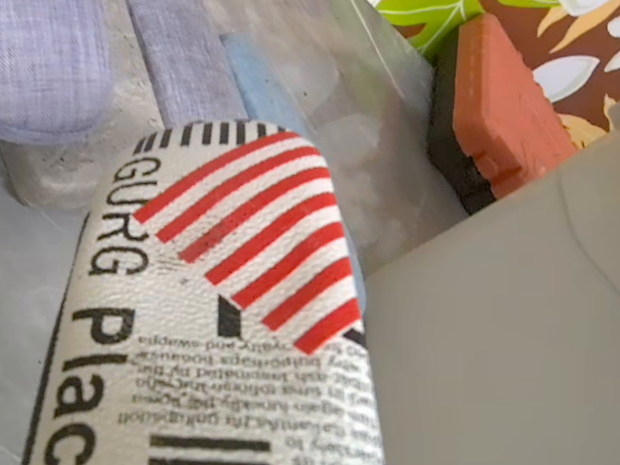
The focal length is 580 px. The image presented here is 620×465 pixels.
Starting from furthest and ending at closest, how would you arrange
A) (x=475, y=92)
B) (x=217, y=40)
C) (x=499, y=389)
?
(x=475, y=92) → (x=217, y=40) → (x=499, y=389)

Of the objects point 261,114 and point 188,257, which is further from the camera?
point 261,114

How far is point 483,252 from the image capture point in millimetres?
330

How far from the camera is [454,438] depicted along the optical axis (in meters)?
0.293

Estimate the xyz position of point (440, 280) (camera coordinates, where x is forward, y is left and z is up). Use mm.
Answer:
(341, -67, -27)

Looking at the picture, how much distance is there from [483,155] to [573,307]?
0.935ft

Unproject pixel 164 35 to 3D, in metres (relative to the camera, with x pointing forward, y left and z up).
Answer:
(0.273, 0.068, 0.082)

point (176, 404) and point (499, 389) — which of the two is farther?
point (499, 389)

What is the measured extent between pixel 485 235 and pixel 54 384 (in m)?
0.281

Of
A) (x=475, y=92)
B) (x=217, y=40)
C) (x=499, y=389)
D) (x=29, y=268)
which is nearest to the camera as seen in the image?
(x=29, y=268)

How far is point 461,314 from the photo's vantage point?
1.052ft

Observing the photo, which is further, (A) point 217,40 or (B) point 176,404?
(A) point 217,40

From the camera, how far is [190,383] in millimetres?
83

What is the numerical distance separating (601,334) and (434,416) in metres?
0.082

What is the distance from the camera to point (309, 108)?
0.432 metres

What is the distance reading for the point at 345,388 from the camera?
86 millimetres

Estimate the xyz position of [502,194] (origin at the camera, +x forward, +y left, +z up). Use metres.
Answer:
(0.566, -0.159, 0.025)

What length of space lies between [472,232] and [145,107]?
18.6 centimetres

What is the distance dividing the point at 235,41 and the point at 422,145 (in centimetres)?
27.7

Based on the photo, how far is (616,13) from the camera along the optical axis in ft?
2.289

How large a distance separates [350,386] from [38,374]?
0.498 feet

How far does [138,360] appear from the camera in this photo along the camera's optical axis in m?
0.086

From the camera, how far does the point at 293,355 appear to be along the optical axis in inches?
3.46
